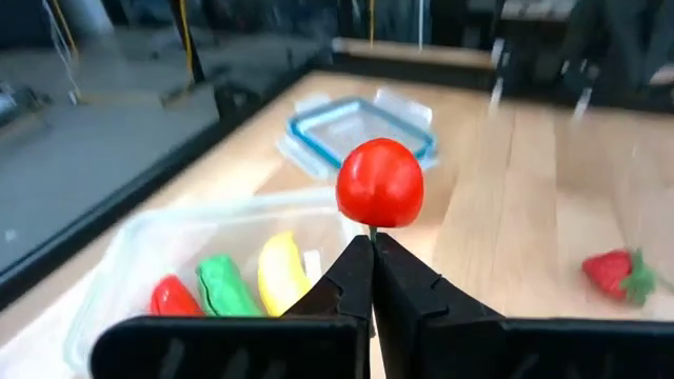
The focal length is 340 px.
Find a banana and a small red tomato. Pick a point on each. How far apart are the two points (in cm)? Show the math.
Banana: at (284, 284), depth: about 22.4 cm
Small red tomato: at (380, 178), depth: about 9.5 cm
Offset in the image plane: about 8.0 cm
Depth offset = 22.4 - 9.5 = 12.9 cm
Distance = sqrt(offset in the image plane^2 + depth offset^2) = sqrt(8.0^2 + 12.9^2) = 15.2 cm
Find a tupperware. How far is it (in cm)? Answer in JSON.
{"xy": [166, 238], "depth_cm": 27.2}
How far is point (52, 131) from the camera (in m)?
2.31
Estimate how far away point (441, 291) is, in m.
0.07
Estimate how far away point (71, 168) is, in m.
1.93
